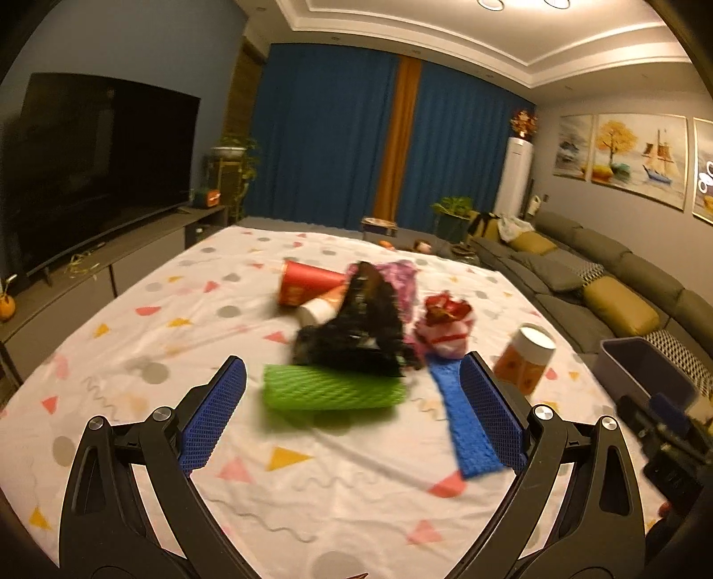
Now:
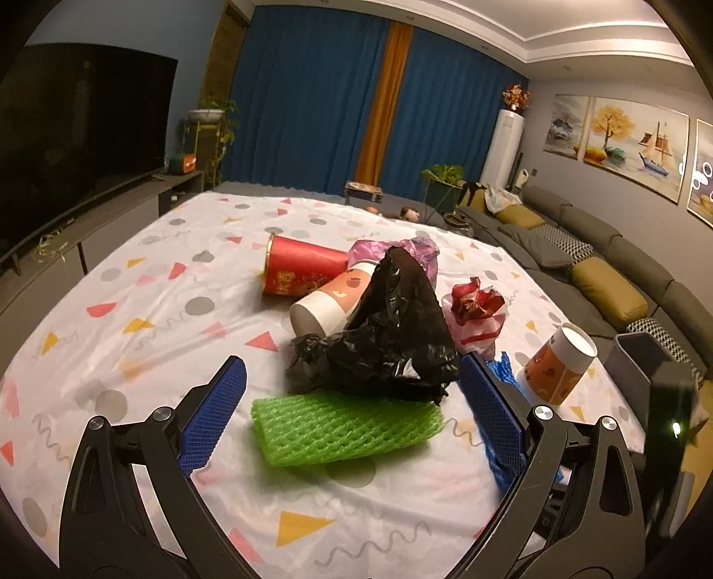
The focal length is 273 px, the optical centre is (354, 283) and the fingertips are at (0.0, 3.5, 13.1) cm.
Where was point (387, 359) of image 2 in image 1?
[354, 333]
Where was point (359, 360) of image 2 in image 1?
[336, 335]
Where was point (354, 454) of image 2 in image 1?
[332, 406]
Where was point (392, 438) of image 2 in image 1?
[361, 398]
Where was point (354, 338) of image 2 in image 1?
[333, 322]
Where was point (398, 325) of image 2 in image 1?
[363, 313]
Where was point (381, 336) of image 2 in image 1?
[350, 320]
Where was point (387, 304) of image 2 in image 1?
[354, 298]
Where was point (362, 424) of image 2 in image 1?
[341, 388]
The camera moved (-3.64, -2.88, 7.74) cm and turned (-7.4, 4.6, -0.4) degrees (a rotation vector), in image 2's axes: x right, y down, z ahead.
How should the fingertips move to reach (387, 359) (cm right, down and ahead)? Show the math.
In image 1: (354, 333)
Lens distortion: small
With the camera's turn undone = (354, 333) rotated by (7.4, -4.6, 0.4) degrees = (332, 297)
Parallax in y = 297 − 359 = -62 px
Pixels from centre = 297 − 283 = 14 px
Depth = (focal length × move down − pixels from centre × move ahead) ÷ parallax = (273 × (-2.88) − 14 × 7.74) ÷ (-62) = (-786.24 − 108.36) ÷ (-62) = -894.6 ÷ (-62) = 14.4 cm
Right of the camera ≈ 1.8 cm
Down from the camera ≈ 4.2 cm
Offset = (right, down, depth) − fingertips = (1.8, 4.2, 14.4) − (0.0, 3.5, 13.1) = (1.8, 0.7, 1.3) cm
Would the fingertips close on that exact spot? maybe
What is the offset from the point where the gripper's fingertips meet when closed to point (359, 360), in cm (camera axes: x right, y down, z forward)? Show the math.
In image 1: (336, 335)
Lens distortion: small
With the camera's turn undone = (336, 335) rotated by (7.4, -4.6, 0.4) degrees = (314, 299)
Parallax in y = 299 − 360 = -61 px
Pixels from centre = 299 − 283 = 16 px
Depth = (focal length × move down − pixels from centre × move ahead) ÷ parallax = (273 × (-2.88) − 16 × 7.74) ÷ (-61) = (-786.24 − 123.84) ÷ (-61) = -910.08 ÷ (-61) = 14.9 cm
Right of the camera ≈ 0.3 cm
Down from the camera ≈ 4.4 cm
Offset = (right, down, depth) − fingertips = (0.3, 4.4, 14.9) − (0.0, 3.5, 13.1) = (0.3, 0.9, 1.8) cm
Would the fingertips close on that exact spot? no
